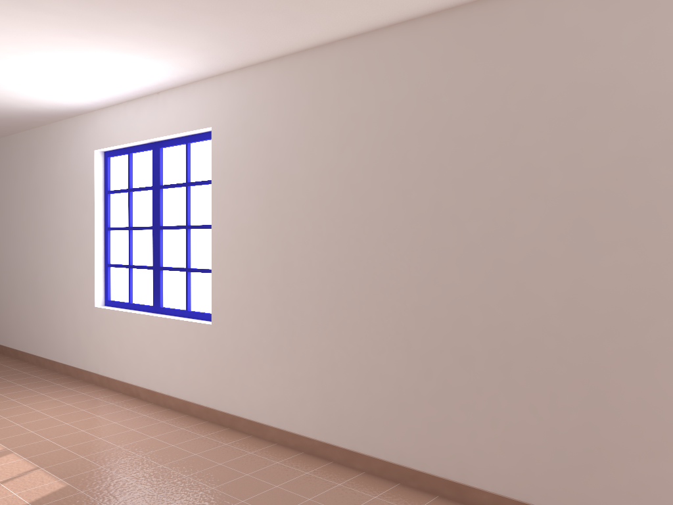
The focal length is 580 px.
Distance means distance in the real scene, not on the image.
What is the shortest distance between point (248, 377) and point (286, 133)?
1656 millimetres

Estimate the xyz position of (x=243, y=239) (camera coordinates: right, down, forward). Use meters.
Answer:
(-0.64, -0.09, 4.00)

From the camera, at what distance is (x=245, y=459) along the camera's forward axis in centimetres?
351

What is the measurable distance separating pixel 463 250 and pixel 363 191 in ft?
2.36

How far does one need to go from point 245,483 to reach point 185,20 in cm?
252

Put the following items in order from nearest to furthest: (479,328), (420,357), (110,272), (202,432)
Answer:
(479,328), (420,357), (202,432), (110,272)

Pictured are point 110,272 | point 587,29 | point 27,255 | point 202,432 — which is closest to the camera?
point 587,29

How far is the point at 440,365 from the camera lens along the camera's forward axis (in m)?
3.02

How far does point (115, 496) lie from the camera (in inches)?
118

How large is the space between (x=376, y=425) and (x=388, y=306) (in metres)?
0.68

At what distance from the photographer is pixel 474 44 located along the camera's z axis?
287 cm

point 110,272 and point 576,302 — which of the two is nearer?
point 576,302

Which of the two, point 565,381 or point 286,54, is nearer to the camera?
point 565,381

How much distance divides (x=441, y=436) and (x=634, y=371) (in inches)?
40.1

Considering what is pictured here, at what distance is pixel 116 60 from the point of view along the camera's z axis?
382 cm

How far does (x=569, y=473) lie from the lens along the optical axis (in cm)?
260

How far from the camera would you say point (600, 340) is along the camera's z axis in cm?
251

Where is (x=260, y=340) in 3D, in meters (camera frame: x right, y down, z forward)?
(-0.51, 0.59, 3.90)

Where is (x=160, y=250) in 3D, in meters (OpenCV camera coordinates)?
(-1.46, -0.02, 4.83)

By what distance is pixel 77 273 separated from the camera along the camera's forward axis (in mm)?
5569

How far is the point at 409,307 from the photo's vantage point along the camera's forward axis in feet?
10.3

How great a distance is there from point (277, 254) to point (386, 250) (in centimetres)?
87

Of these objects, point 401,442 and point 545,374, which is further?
point 401,442
